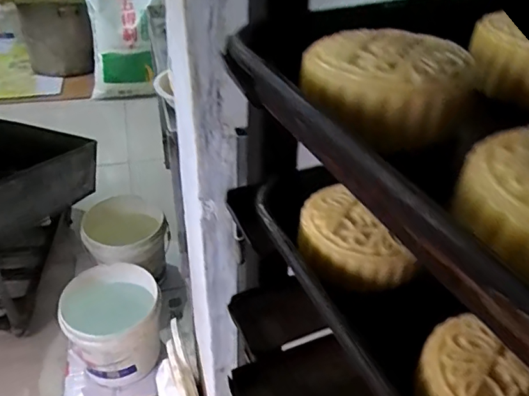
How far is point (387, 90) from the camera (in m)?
0.181
